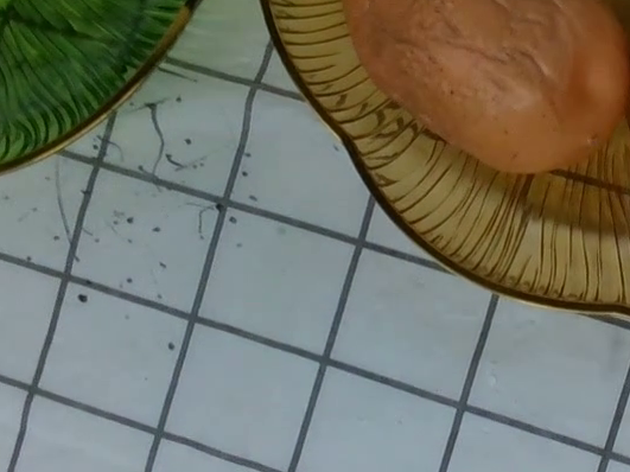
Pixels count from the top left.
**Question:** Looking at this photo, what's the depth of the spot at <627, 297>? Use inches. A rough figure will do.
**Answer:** 12

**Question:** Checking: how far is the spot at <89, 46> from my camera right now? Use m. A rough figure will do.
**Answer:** 0.39

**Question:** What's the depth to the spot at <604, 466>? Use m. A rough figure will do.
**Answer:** 0.32

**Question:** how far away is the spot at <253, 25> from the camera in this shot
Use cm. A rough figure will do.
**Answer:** 37

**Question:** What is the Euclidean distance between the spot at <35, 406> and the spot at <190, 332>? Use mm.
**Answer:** 62

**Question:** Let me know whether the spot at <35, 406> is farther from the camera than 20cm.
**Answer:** Yep

